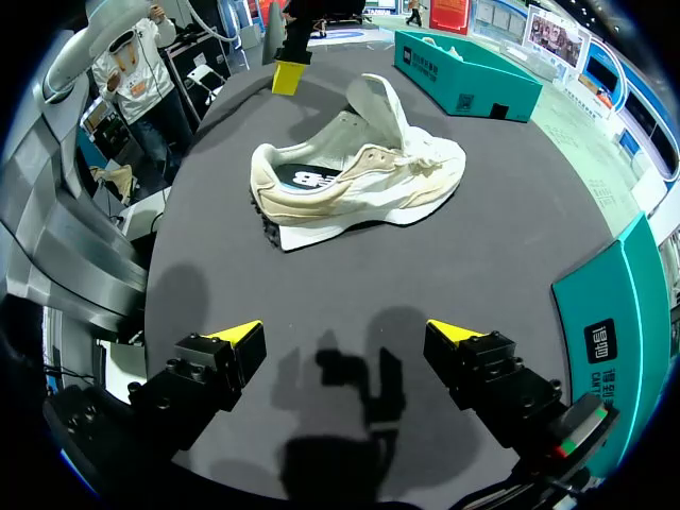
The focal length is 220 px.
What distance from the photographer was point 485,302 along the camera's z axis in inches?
8.91

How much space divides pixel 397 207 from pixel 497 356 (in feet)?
0.710

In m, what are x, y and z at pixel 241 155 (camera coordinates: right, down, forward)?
(-0.197, -0.169, 0.377)

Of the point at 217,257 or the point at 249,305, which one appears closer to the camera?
the point at 249,305

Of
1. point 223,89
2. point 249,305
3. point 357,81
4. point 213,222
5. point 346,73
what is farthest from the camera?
point 223,89

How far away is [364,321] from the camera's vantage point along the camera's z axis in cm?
23.1

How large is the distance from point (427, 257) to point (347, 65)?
70.6 cm

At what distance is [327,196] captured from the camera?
21.2cm

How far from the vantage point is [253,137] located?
1.320 feet

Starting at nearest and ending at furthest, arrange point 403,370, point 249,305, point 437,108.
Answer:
point 403,370, point 249,305, point 437,108

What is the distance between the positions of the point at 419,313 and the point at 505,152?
0.378m

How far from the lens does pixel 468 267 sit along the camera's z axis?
24.9 centimetres

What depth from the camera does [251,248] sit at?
282 mm

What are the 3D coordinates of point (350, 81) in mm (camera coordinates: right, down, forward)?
(15, -451, 507)

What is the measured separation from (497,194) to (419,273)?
0.202 metres

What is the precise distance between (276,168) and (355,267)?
145 mm

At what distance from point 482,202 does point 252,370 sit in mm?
347

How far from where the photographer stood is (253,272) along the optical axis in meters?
0.266

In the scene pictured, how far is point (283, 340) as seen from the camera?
22.5 centimetres

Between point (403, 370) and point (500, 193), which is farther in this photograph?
point (500, 193)

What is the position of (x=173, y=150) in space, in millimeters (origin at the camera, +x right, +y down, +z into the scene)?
(-1079, -592, 1027)

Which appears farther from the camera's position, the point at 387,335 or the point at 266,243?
the point at 266,243

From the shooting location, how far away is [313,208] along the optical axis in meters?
0.224
